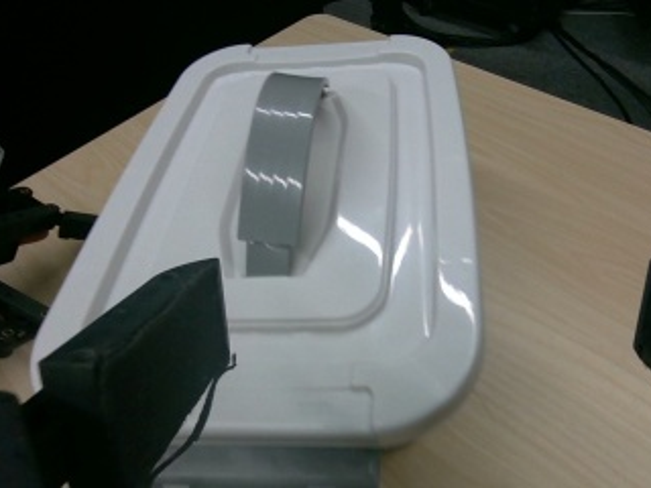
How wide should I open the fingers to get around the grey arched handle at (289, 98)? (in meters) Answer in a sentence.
The grey arched handle at (289, 98) has a width of 0.027 meters.
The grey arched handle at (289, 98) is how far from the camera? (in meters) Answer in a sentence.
The grey arched handle at (289, 98) has a depth from the camera of 0.210 meters.
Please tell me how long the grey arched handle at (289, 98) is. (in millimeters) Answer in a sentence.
From one end to the other, the grey arched handle at (289, 98) is roughly 101 millimeters.
